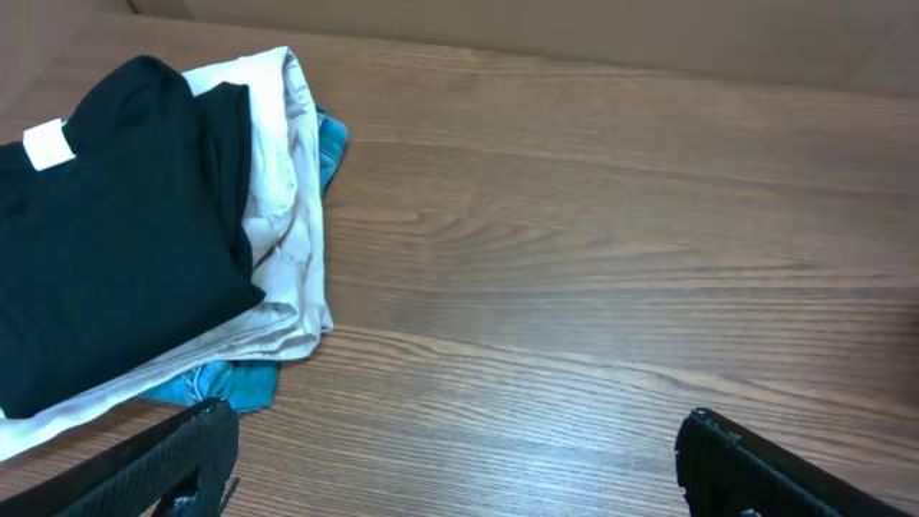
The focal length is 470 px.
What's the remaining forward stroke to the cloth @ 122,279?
16.8 cm.
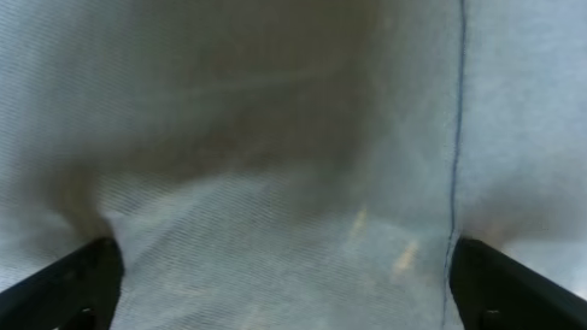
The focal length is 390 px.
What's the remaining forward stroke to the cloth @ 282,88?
0.9 cm.
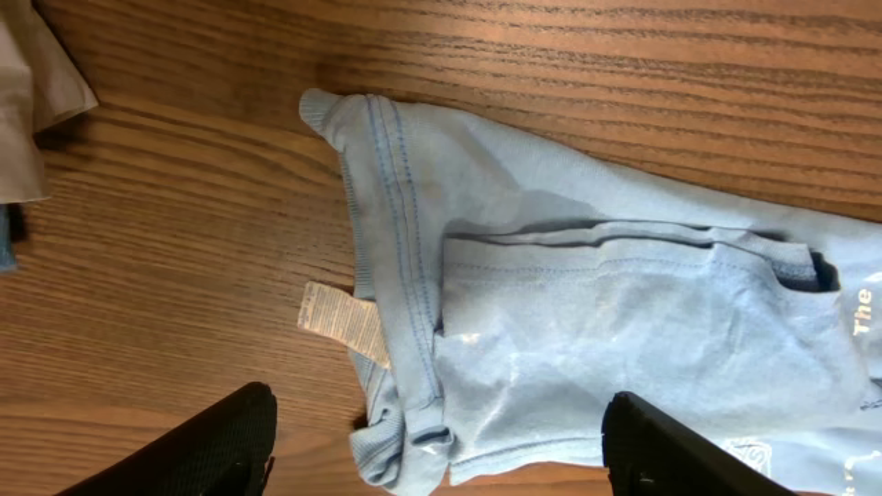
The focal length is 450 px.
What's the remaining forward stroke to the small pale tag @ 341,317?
10.0 cm.
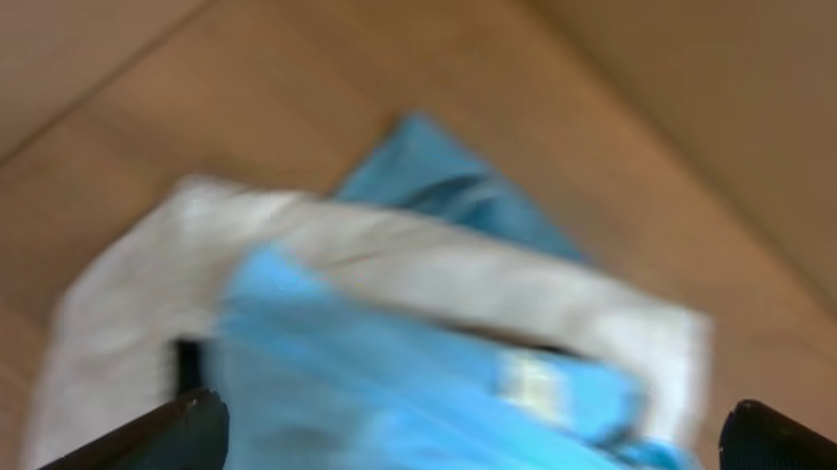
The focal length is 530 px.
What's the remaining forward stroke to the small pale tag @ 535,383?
9.7 cm.
